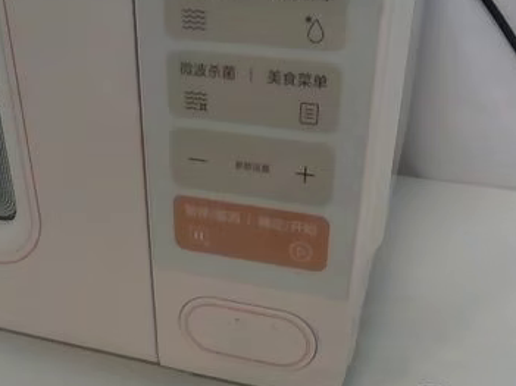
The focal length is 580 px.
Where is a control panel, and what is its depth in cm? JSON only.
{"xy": [255, 81], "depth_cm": 18.5}
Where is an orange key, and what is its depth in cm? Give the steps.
Pixel: (255, 241)
Edge pixels: (174, 221), (328, 245)
Span in pixels = sqrt((328 - 174)^2 + (245 - 221)^2) = 156 px
Physical span: about 5.8 cm
Depth = focal length * physical span / span in pixels = 580 * 5.8 / 156 = 21.6 cm
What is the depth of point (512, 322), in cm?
31.8
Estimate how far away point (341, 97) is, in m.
0.180
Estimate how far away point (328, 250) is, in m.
0.205
